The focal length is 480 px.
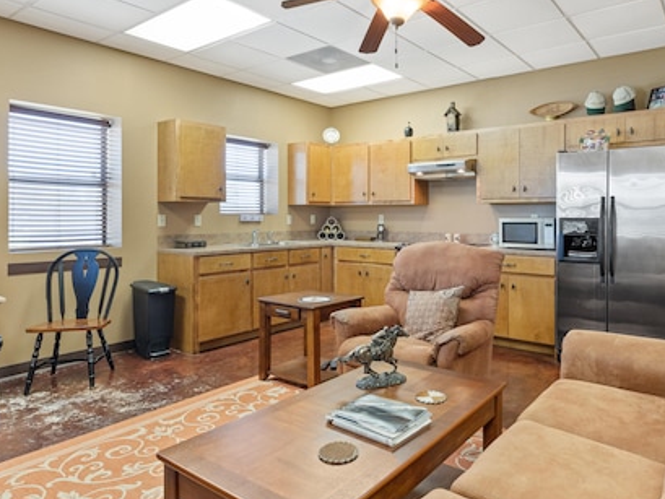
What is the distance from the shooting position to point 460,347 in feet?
8.80

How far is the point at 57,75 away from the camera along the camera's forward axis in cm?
427

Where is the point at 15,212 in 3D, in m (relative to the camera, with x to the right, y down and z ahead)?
(-2.59, -0.33, 4.24)

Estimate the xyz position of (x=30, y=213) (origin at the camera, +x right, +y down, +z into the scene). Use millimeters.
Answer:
(-2538, -327, 4340)

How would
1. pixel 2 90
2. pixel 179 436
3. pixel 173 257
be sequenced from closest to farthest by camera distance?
pixel 179 436 → pixel 2 90 → pixel 173 257

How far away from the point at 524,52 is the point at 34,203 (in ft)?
15.2

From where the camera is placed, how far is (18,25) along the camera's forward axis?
13.2ft

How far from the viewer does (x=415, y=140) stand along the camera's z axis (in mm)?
5560

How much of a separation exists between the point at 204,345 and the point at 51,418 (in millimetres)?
1625

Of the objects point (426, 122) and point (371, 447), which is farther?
point (426, 122)

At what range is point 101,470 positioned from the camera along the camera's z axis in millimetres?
2592

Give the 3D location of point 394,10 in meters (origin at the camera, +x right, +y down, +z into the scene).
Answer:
(0.35, -1.33, 2.53)

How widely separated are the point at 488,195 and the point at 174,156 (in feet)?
10.7

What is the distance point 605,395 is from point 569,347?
365 mm

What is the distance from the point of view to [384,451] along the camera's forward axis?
1640 millimetres

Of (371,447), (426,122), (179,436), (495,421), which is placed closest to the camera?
(371,447)

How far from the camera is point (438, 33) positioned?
3.87 m

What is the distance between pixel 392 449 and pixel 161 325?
3.44 metres

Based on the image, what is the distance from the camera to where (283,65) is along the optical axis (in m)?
4.90

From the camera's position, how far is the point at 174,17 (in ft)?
12.5

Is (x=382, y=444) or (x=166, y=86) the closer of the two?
(x=382, y=444)

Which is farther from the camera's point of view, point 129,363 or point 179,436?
point 129,363

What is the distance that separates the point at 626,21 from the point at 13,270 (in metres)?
5.39
